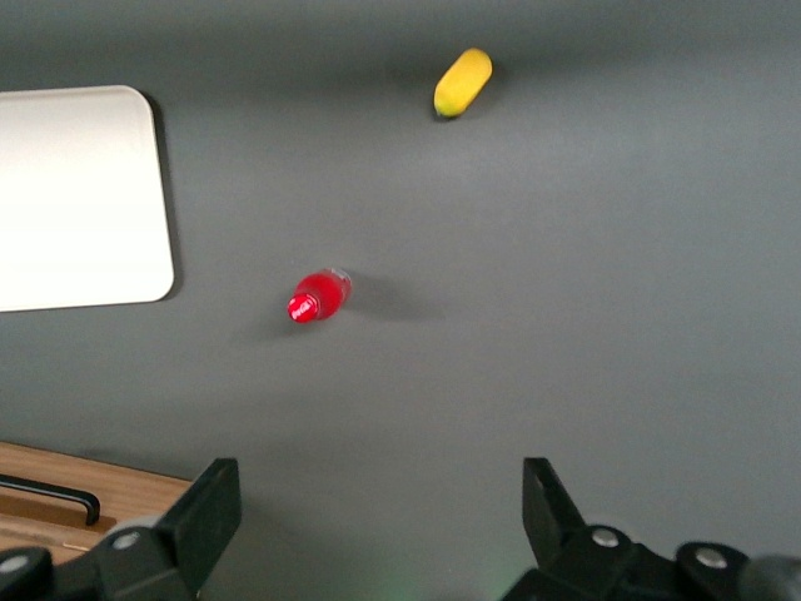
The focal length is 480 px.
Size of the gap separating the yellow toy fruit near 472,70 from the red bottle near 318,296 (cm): 22.5 centimeters
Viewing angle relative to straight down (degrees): 9°
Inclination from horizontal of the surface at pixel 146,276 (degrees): 0°
